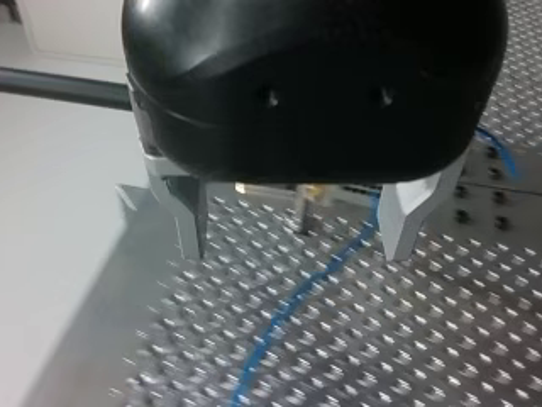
(1) in the picture how much farther away the spot at pixel <104, 117> is than the spot at pixel <254, 356>
Solution: 132.1 cm
(2) Which has the lower depth value, the spot at pixel <373, 343> or the spot at pixel <66, 239>?
Solution: the spot at pixel <373, 343>
(3) Of the two, the spot at pixel <470, 319> and the spot at pixel <22, 168>, which one is farther back?
Solution: the spot at pixel <22, 168>
(4) How far does the spot at pixel <532, 119> lie from the point of view of this shot?
Solution: 51.6 cm
(5) need distance the spot at pixel <22, 168> to the spot at pixel <254, 356>
Solution: 135.5 cm
